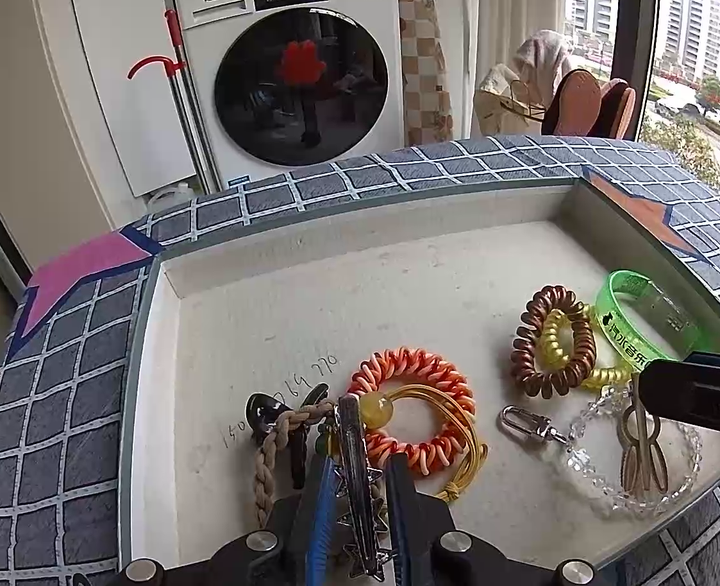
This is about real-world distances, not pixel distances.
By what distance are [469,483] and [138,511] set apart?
123 millimetres

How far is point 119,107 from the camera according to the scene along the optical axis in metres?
0.871

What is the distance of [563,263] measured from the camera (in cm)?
22.9

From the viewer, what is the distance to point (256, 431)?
5.31 inches

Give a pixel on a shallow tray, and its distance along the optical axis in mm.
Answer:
[145, 413], 143 mm

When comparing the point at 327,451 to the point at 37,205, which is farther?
the point at 37,205

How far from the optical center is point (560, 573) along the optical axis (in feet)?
0.188

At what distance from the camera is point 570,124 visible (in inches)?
28.35

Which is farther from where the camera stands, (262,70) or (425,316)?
(262,70)

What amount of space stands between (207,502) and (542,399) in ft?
0.490

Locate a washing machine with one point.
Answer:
(293,79)

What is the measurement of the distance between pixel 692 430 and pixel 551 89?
893 mm

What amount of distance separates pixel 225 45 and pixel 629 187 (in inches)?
39.03

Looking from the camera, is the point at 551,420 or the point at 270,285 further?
the point at 270,285

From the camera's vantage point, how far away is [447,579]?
63mm

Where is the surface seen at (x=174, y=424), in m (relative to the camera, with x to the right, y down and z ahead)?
(-0.087, 0.058, 0.163)

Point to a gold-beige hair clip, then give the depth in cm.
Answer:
(642, 458), 12.5 cm

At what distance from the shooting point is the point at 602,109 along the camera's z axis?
0.732 m

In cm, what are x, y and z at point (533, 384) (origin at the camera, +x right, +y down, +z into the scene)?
(7.2, 3.6, 15.0)

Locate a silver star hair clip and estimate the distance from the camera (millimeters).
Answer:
[357, 477], 117 millimeters

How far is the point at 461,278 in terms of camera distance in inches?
8.66
